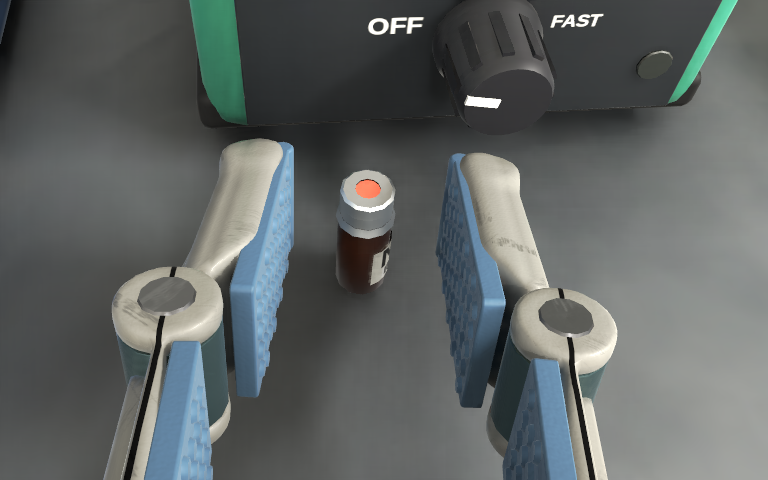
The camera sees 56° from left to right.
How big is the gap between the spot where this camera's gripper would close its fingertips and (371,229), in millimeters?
12

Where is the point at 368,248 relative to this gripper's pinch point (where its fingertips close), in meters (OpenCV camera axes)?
(0.000, 0.001, 0.017)

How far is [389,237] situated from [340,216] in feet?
0.04

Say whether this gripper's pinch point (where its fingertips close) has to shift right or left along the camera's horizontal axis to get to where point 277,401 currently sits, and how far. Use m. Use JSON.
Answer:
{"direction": "left", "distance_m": 0.019}

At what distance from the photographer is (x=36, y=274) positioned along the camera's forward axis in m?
0.17

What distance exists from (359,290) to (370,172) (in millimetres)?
31

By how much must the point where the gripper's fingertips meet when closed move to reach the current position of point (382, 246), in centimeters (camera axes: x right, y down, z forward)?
(0.3, 0.1, 1.9)

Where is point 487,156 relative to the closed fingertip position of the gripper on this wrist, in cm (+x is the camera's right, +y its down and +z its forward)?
(2.3, -1.6, 0.3)

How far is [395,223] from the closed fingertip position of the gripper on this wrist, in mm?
46

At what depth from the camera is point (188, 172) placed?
187 mm

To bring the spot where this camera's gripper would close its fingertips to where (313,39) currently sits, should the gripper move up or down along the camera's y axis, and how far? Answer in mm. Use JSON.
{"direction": "up", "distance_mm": 44}

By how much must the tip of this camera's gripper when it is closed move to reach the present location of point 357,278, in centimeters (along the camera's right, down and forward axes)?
(-0.3, 0.8, 2.7)

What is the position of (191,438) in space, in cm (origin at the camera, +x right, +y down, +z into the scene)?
(-2.3, 2.4, 8.8)

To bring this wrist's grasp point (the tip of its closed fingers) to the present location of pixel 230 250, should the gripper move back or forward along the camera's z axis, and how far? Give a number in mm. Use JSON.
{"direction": "back", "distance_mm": 25}

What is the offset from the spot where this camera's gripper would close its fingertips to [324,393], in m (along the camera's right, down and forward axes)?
(-0.009, 0.032, 0.018)

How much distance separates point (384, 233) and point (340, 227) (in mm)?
10

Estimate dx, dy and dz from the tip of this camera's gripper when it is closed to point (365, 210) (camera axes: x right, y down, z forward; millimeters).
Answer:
(0, -6, 7)

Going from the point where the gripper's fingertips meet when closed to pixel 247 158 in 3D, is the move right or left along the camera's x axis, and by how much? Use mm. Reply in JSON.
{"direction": "left", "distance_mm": 22}

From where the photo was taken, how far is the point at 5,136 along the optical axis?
189 millimetres

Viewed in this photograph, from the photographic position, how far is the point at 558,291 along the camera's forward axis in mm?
108
